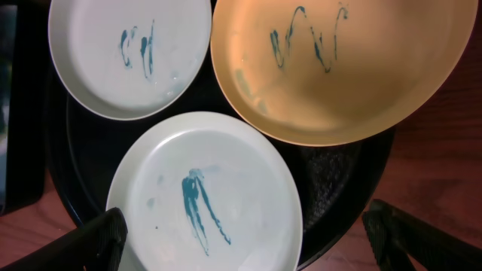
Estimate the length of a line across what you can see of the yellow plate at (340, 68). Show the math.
Actual size ≈ 17.1 cm
Edges: (215, 73), (449, 73)
Size in pixels = 449 - 215 = 234 px
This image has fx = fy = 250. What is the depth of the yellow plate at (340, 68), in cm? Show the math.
Distance = focal length * actual size / size in pixels = 250 * 17.1 / 234 = 18.3 cm
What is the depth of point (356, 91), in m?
0.196
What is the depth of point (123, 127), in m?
0.270
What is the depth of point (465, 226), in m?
0.184
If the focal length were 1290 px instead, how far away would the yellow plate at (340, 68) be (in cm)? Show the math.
Distance = focal length * actual size / size in pixels = 1290 * 17.1 / 234 = 94.3 cm
